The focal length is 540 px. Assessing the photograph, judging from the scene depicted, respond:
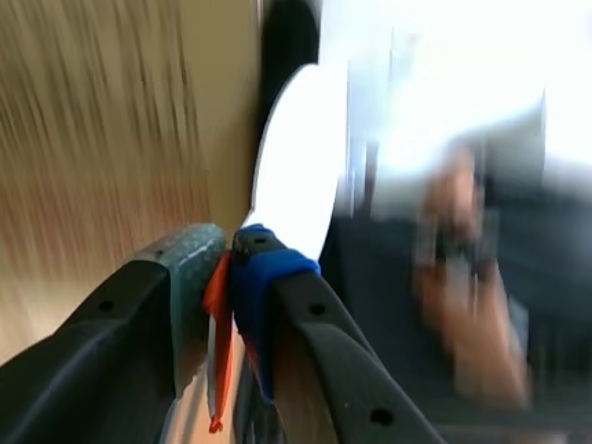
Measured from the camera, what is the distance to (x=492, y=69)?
2.45 meters

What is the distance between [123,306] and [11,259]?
4.32 inches

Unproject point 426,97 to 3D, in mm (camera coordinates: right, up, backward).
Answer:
(602, 578, -2530)

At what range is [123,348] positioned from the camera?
75 millimetres

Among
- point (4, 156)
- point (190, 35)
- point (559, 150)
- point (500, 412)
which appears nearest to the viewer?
point (190, 35)

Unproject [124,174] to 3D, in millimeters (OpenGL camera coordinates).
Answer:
(-47, 13, -146)

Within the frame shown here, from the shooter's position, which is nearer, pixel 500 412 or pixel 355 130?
pixel 500 412

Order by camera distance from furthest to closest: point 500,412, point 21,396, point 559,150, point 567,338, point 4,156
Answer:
point 559,150
point 567,338
point 500,412
point 4,156
point 21,396

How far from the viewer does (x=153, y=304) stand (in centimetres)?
8.4

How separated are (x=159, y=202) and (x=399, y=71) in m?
2.53

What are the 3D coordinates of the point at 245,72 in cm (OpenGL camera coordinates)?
(-1.2, 3.5, -12.7)

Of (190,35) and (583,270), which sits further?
(583,270)

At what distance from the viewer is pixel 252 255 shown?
0.313 ft

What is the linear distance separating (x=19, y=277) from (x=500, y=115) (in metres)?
2.61

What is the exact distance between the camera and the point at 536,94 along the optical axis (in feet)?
8.04

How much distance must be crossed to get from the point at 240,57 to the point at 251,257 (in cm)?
5.4

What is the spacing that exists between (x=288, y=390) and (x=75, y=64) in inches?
3.74

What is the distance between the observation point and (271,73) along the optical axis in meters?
0.13

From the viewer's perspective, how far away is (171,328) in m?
0.09

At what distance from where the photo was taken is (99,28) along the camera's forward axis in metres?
0.12

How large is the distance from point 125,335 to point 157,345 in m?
0.01

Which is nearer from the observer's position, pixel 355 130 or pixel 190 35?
pixel 190 35

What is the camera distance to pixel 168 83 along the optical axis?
0.429ft
